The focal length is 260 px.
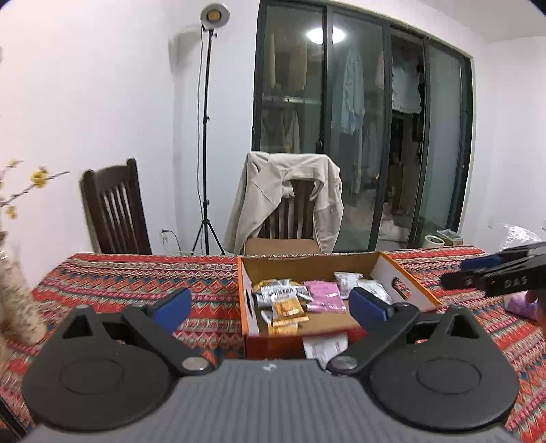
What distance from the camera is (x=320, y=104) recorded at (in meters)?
1.95

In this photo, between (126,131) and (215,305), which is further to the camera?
(126,131)

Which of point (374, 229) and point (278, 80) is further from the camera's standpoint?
point (374, 229)

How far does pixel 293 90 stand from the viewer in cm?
190.1

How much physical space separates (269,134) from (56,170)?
174.2 cm

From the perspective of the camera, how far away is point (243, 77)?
1609mm

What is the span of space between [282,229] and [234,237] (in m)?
0.25

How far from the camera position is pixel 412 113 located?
2581 mm

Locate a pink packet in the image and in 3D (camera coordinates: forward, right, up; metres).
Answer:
[322, 296], at (0.462, 0.098, -0.131)

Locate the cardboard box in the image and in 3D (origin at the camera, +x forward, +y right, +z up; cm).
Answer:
(392, 273), at (48.9, 25.8, -9.7)

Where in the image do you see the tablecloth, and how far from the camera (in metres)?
[137,276], 0.519 metres

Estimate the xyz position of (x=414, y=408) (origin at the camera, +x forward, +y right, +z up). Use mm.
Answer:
(38, 31, -40)

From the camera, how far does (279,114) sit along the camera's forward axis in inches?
77.25

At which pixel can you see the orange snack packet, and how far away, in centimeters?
[288,310], 40.0 centimeters

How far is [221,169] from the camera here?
1.78 meters

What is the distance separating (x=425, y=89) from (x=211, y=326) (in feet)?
8.55

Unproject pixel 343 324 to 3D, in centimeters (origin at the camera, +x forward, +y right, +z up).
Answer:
(40.9, 12.7, -17.0)

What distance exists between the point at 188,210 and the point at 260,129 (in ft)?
2.68

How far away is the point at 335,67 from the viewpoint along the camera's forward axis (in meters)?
1.94

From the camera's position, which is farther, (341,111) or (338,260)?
(341,111)

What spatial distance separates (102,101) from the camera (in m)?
0.68
